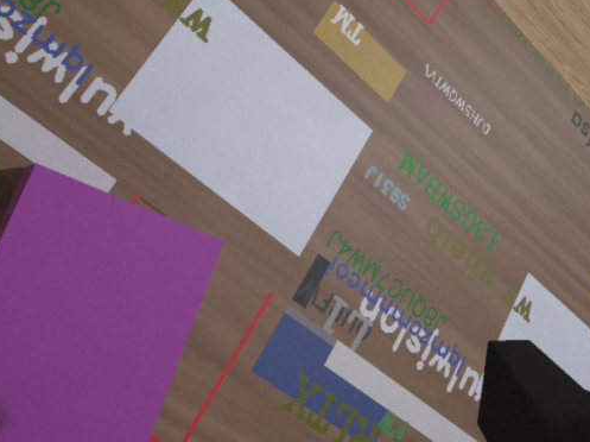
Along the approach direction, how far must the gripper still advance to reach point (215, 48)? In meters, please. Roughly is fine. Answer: Around 0.10 m to go.
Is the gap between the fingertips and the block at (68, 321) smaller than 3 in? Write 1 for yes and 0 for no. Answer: 1
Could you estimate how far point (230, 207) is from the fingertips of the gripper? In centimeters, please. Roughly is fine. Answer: About 8 cm straight-line.
